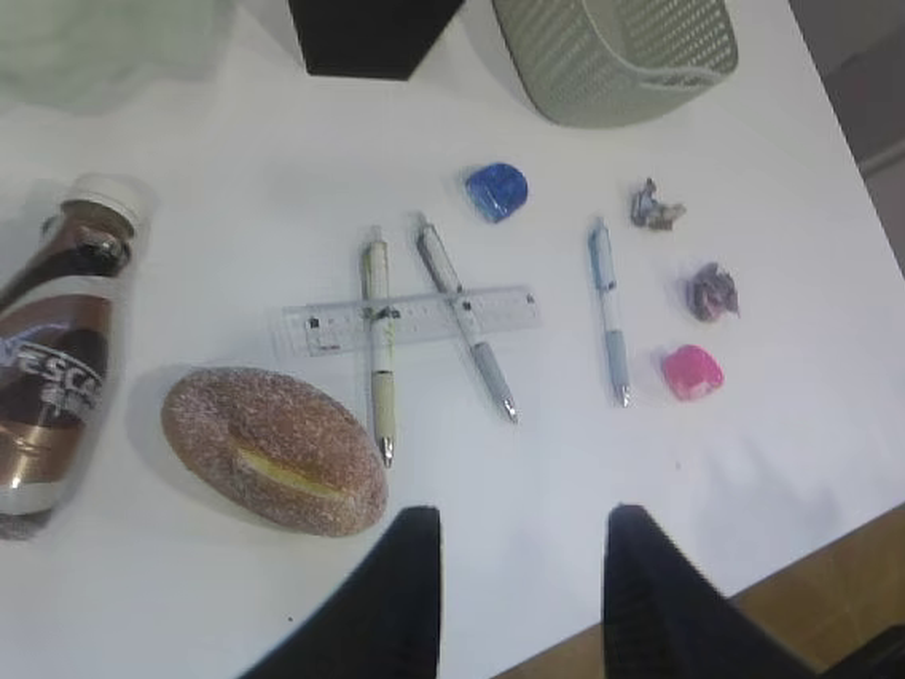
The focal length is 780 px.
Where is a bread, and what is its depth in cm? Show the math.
Position in the image: (260, 434)
Opposite edges: (170, 392), (385, 500)
Apparent size = sqrt((385 - 170)^2 + (500 - 392)^2) = 241 px
Actual size: about 11.3 cm
Depth = focal length * actual size / apparent size = 780 * 11.3 / 241 = 36.6 cm
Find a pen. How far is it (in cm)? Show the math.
Position in the image: (603, 270)
Opposite edges: (597, 225), (623, 405)
Apparent size = sqrt((623 - 597)^2 + (405 - 225)^2) = 182 px
Actual size: about 13.5 cm
Depth = focal length * actual size / apparent size = 780 * 13.5 / 182 = 57.9 cm
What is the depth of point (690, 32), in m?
0.61
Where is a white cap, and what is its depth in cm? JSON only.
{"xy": [115, 192], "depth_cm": 36.8}
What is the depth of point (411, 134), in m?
0.52
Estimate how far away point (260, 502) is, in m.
0.35
